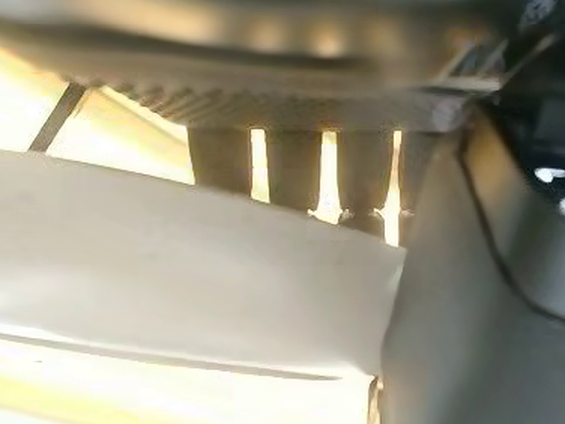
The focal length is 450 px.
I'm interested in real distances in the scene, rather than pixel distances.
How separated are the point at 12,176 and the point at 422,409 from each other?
87mm

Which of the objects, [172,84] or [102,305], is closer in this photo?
[172,84]

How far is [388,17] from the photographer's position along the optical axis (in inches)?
1.91

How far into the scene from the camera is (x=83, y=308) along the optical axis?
0.336 feet

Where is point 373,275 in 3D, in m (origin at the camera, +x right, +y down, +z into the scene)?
(0.018, 0.013, 0.089)

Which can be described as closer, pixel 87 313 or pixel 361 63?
pixel 361 63

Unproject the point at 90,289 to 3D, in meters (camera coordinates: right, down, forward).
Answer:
(-0.039, 0.017, 0.101)

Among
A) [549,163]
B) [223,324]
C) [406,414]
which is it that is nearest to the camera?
[549,163]

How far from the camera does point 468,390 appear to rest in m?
0.059

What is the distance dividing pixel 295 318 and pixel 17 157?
2.41 inches

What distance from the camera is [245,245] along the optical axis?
3.65 inches

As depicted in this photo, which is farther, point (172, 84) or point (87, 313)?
point (87, 313)

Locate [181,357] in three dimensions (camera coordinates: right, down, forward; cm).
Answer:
(-2.2, 3.2, 10.1)

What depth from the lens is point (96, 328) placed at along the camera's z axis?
0.336ft

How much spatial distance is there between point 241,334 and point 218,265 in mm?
16

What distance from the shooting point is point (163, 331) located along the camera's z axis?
100 millimetres

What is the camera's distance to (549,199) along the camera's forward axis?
4.5 centimetres

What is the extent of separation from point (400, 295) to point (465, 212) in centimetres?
2.2

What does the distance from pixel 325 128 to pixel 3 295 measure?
7.5 centimetres

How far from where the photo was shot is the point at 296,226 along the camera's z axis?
0.304 ft

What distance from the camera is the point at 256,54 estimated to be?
0.056 m

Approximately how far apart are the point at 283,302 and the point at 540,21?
6.7cm

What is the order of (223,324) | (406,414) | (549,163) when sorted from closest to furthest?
(549,163), (406,414), (223,324)
